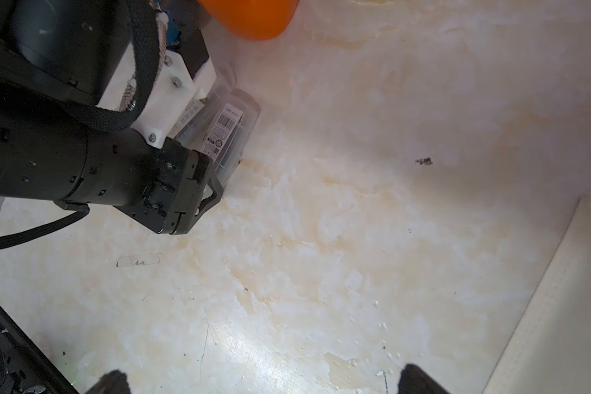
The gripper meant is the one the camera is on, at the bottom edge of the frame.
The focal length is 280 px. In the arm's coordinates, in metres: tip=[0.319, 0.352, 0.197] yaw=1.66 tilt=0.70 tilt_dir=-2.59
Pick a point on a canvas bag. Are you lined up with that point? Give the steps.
Canvas bag: at (584, 331)
Where the gripper would land if lowered straight down: (330, 314)
Error right in the image ≈ 0.181 m
Error up in the image ≈ -0.001 m
Image right, in the arm's axes = (cos(yaw), sin(yaw)) = (cos(1.66), sin(1.66)) = (-0.089, 0.996)
Image up, in the arm's axes = (-sin(yaw), cos(yaw)) = (-0.996, -0.089)
Move = error right × image right + error up × image up = 0.181 × (-0.089, 0.996) + (-0.001) × (-0.996, -0.089) = (-0.015, 0.180) m
Goal = tip + move = (0.319, 0.352) + (-0.015, 0.180) = (0.304, 0.532) m
Distance to move = √((-0.015)² + 0.180²) = 0.181 m
Lined up (within 0.02 m)? 0.181 ≥ 0.02, so no
